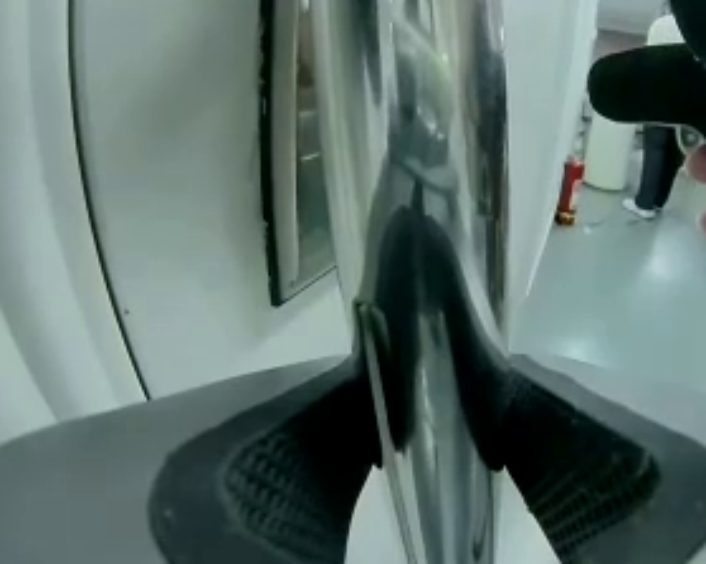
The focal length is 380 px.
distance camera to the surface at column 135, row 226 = 11 cm
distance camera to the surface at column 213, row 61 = 10 cm
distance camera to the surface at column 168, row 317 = 13 cm
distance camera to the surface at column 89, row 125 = 9 cm
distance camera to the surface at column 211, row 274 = 14 cm
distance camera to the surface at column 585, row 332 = 162 cm
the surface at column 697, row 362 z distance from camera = 139 cm
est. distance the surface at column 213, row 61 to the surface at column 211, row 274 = 7 cm
